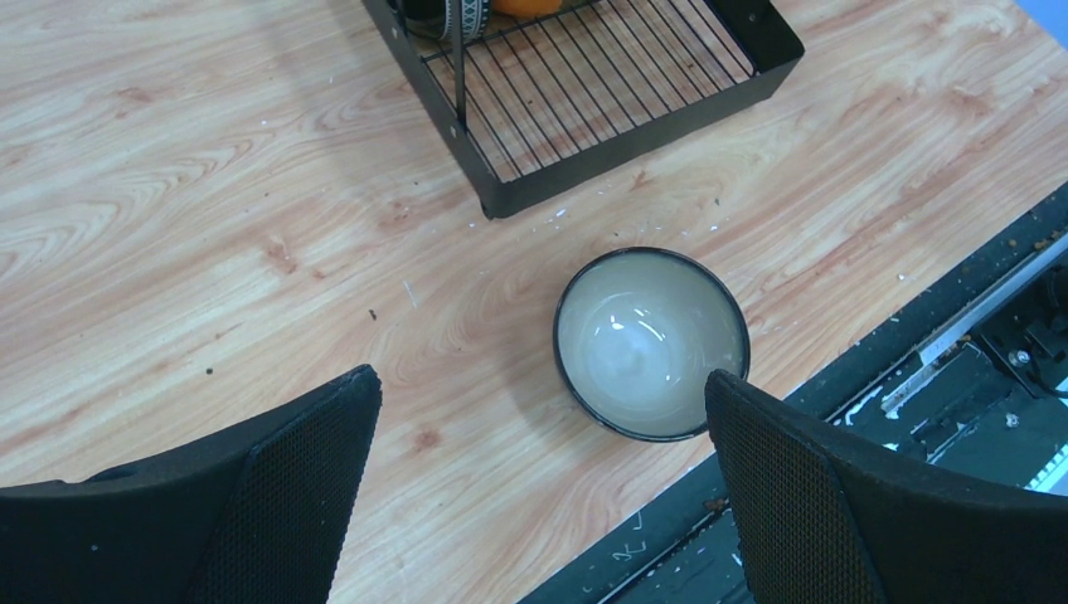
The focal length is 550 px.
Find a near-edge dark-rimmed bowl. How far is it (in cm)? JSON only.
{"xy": [651, 341], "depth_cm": 38.4}
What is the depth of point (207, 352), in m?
0.360
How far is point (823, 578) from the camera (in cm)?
8.6
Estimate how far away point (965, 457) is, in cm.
39.7
